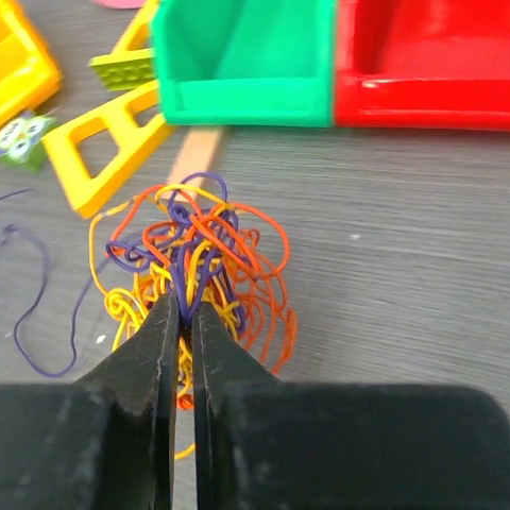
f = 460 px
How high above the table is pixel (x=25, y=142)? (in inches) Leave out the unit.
0.7
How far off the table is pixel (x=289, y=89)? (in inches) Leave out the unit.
1.7
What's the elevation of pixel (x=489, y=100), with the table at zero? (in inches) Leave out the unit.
1.5
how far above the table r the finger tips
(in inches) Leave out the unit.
4.9
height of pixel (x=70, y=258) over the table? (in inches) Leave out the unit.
0.0
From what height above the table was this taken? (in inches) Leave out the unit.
10.0
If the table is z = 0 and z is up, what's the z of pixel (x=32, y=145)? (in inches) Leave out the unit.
0.7
